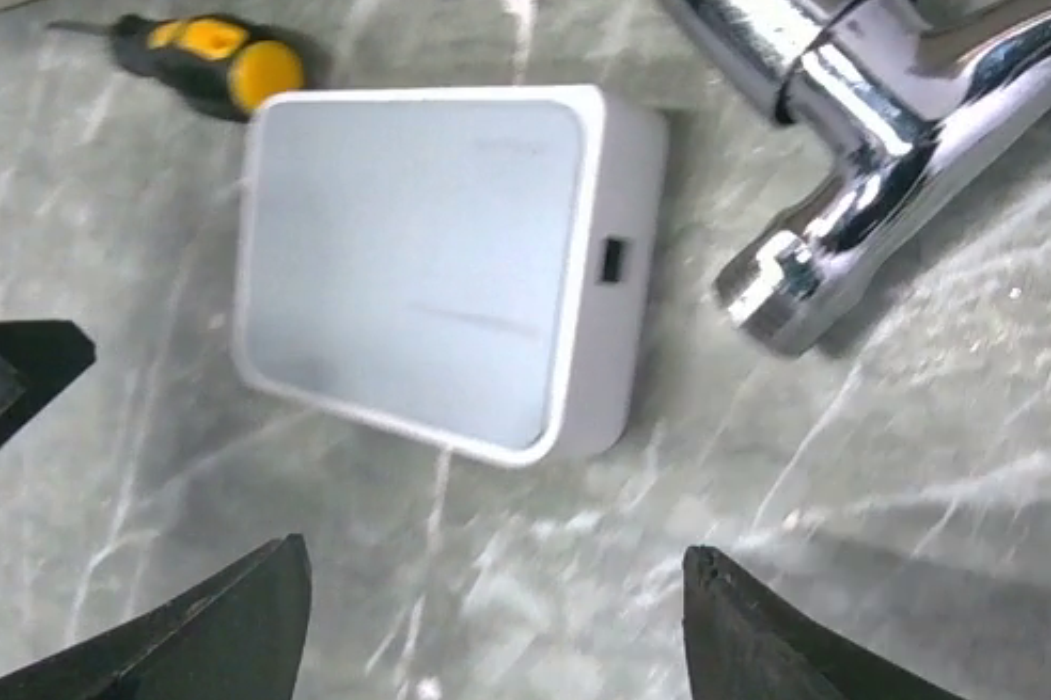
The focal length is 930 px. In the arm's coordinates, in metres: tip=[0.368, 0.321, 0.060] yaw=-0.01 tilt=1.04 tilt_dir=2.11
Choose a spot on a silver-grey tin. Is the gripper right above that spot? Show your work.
Silver-grey tin: pixel (441, 267)
Where the gripper would land: (651, 533)
Gap right in the picture: about -0.034 m
Gap up in the picture: about 0.053 m
Picture right, in the arm's axes = (cos(yaw), sin(yaw)) = (cos(-0.01), sin(-0.01)) = (1.000, -0.010)
Picture up, in the arm's axes = (-sin(yaw), cos(yaw)) = (0.010, 1.000)
Move = gap right * picture right + gap up * picture up = -0.034 * (1.000, -0.010) + 0.053 * (0.010, 1.000) = (-0.033, 0.053) m
New position = tip + move = (0.368, 0.321) + (-0.033, 0.053) = (0.335, 0.374) m
Distance to move = sqrt((-0.033)^2 + 0.053^2) = 0.062 m
Lined up (within 0.02 m)? 0.062 >= 0.02, so no
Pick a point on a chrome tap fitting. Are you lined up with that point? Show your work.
Chrome tap fitting: pixel (926, 69)
Where the gripper would land: (651, 533)
Gap right in the picture: about 0.058 m
Gap up in the picture: about 0.072 m
Picture right, in the arm's axes = (cos(yaw), sin(yaw)) = (cos(-0.01), sin(-0.01)) = (1.000, -0.010)
Picture up, in the arm's axes = (-sin(yaw), cos(yaw)) = (0.010, 1.000)
Move = gap right * picture right + gap up * picture up = 0.058 * (1.000, -0.010) + 0.072 * (0.010, 1.000) = (0.059, 0.071) m
New position = tip + move = (0.368, 0.321) + (0.059, 0.071) = (0.427, 0.392) m
Distance to move = sqrt(0.059^2 + 0.071^2) = 0.092 m
Lined up (within 0.02 m)? 0.092 >= 0.02, so no
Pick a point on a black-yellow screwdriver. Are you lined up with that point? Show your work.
Black-yellow screwdriver: pixel (191, 58)
Where the gripper would land: (651, 533)
Gap right in the picture: about -0.118 m
Gap up in the picture: about 0.113 m
Picture right, in the arm's axes = (cos(yaw), sin(yaw)) = (cos(-0.01), sin(-0.01)) = (1.000, -0.010)
Picture up, in the arm's axes = (-sin(yaw), cos(yaw)) = (0.010, 1.000)
Move = gap right * picture right + gap up * picture up = -0.118 * (1.000, -0.010) + 0.113 * (0.010, 1.000) = (-0.117, 0.114) m
New position = tip + move = (0.368, 0.321) + (-0.117, 0.114) = (0.251, 0.435) m
Distance to move = sqrt((-0.117)^2 + 0.114^2) = 0.163 m
Lined up (within 0.02 m)? 0.163 >= 0.02, so no
